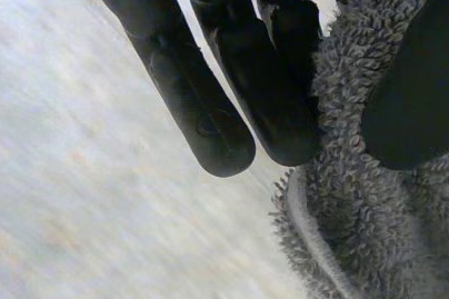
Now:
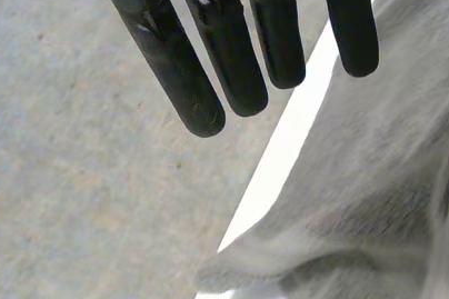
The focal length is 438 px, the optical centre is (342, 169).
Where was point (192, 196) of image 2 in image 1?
out of view
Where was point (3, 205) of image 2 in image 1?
out of view
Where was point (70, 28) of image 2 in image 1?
[200, 219]
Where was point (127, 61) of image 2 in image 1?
[235, 259]
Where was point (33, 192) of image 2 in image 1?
out of view
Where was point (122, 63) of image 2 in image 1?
[230, 260]
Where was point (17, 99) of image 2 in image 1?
[132, 271]
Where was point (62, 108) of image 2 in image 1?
[165, 288]
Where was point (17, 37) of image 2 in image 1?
[156, 218]
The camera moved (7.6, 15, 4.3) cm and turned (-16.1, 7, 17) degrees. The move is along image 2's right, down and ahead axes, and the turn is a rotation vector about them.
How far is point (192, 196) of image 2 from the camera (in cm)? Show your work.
Same point in image 1: out of view, so can't triangulate
Depth by eye ≈ 61.7 cm
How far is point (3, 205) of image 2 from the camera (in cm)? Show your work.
Same point in image 1: out of view, so can't triangulate
Depth by eye ≈ 52.8 cm
